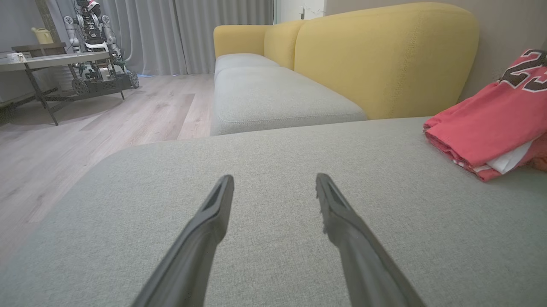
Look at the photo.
Prompt: How far back from the lens is the garment at column 483, row 123 in mm? Answer in JSON.
Response: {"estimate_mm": 348}

Prompt: I need to know which is nearer the camera, the spot at pixel column 305, row 63 or the spot at pixel column 142, row 53. Answer in JSON.
Response: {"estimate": "spot at pixel column 305, row 63"}

Prompt: Along the viewing direction, how far away is the spot at pixel column 102, row 281 in mm? Answer in JSON.
Response: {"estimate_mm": 199}

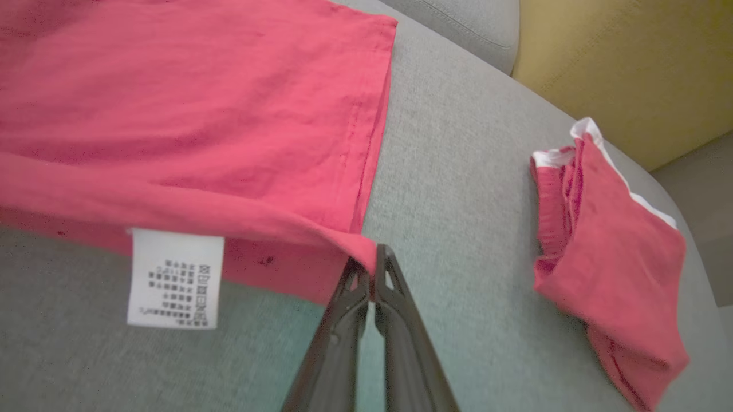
Prompt: How far back from the lens is the yellow wall at column 630, row 63 in mm? Answer in JSON.
Response: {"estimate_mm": 365}

Prompt: I need to know which is nearer the camera, the spot at pixel column 448, row 28 or the spot at pixel column 76, row 353. Answer in JSON.
Response: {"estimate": "spot at pixel column 76, row 353"}

Prompt: Along the viewing direction, how far away is the spot at pixel column 444, row 146 in mm? Answer in JSON.
Response: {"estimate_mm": 220}

